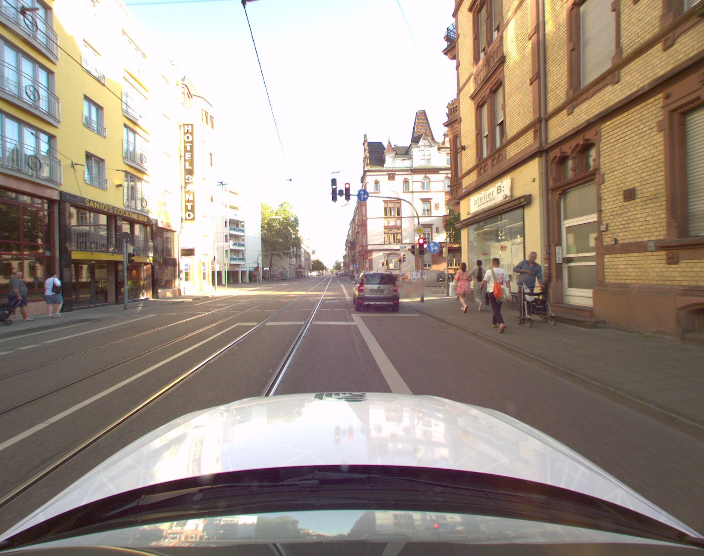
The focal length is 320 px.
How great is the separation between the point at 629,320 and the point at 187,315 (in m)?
14.1

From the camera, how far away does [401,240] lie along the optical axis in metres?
48.9

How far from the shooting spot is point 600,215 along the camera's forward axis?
23.9 feet

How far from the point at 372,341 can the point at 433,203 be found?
45007 millimetres

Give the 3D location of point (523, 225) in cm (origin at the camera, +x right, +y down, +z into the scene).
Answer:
(510, -156, 978)

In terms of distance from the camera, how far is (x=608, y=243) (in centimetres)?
717

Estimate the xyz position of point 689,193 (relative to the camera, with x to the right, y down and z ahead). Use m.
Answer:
(5.76, -1.45, 5.74)

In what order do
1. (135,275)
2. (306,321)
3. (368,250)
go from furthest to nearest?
(368,250), (135,275), (306,321)

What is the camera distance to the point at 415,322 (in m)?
10.5

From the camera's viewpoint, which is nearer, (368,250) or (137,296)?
(137,296)

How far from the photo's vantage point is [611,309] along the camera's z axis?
706 cm

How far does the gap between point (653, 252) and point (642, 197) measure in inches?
41.6

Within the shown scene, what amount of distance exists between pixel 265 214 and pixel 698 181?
227 feet

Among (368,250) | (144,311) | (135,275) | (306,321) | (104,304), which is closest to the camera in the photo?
(306,321)

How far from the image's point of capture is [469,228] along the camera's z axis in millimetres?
13588

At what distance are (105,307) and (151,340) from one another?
1120 centimetres

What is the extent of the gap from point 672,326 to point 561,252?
3305mm

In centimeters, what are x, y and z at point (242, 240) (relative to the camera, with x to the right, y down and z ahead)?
(-2233, -746, 6291)

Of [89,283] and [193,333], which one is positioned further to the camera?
[89,283]

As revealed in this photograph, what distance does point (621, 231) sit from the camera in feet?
22.4

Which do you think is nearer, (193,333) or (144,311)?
(193,333)

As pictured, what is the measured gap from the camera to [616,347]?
18.8 feet

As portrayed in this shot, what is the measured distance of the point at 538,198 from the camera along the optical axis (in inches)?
358
